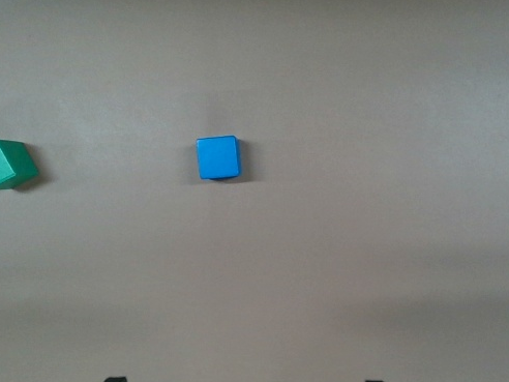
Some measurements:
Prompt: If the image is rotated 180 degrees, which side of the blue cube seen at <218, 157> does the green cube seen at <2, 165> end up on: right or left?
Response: right

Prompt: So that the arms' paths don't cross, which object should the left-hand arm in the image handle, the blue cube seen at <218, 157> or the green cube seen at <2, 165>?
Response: the green cube

